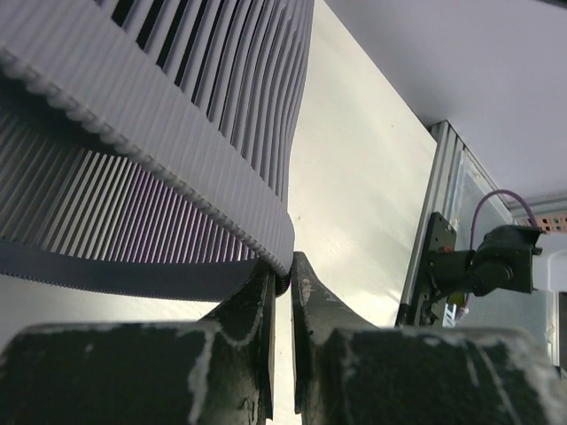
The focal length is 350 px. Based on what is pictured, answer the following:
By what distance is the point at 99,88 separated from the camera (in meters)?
0.07

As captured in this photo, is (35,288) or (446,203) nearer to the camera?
(35,288)

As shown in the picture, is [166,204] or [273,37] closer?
[273,37]

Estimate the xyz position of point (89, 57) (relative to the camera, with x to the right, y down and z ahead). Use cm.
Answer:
(-3.8, -3.0, 6.6)

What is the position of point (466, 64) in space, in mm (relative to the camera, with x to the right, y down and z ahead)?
(294, -245, 568)

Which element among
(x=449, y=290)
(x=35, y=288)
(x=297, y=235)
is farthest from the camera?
(x=449, y=290)

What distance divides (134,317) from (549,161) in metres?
0.77

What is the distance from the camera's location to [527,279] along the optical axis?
414mm

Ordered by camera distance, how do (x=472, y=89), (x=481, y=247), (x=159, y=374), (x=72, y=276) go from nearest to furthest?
(x=159, y=374) < (x=72, y=276) < (x=481, y=247) < (x=472, y=89)

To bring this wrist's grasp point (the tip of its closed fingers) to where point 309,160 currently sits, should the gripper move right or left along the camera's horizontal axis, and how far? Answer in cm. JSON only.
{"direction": "right", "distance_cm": 2.7}

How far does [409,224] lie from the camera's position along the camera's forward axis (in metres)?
0.53

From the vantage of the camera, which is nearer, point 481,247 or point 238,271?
point 238,271

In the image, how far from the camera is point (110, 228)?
0.20 m

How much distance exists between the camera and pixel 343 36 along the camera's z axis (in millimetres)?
510

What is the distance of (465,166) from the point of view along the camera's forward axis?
0.69 m

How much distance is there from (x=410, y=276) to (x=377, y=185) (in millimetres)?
143

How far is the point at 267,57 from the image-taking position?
114 mm

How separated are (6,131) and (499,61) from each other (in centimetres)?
64.1

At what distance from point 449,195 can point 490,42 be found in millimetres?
251

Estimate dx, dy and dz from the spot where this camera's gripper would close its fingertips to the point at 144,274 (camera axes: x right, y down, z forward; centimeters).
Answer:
(-7.9, 1.6, 4.5)

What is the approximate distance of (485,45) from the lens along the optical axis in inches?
21.02

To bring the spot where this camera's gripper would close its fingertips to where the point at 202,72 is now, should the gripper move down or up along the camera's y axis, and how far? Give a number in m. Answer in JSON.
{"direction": "up", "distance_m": 0.057}

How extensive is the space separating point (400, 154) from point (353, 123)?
4.50 inches

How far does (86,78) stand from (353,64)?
0.51 metres

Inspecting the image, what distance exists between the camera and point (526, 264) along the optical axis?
410mm

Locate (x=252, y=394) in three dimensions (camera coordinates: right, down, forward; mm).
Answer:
(-7, 33, 62)

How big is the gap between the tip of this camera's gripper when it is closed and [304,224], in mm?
247
